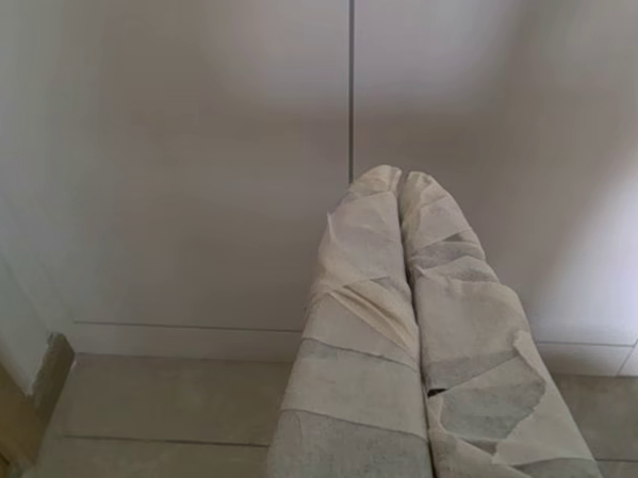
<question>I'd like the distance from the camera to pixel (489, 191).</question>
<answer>86.5 centimetres</answer>
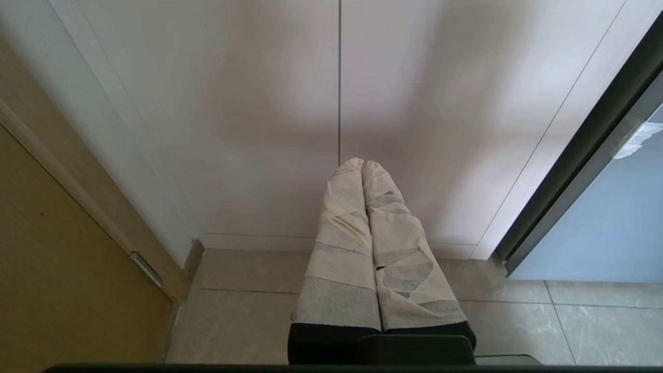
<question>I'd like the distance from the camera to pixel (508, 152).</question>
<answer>81.2 centimetres</answer>
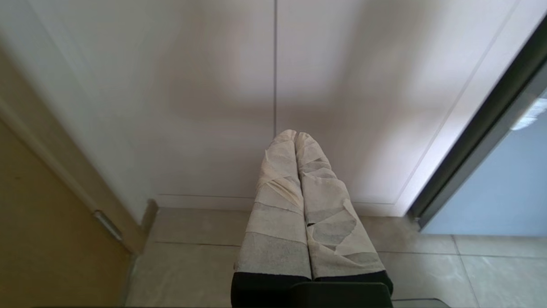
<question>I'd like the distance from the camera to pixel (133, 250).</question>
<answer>102.3 centimetres</answer>
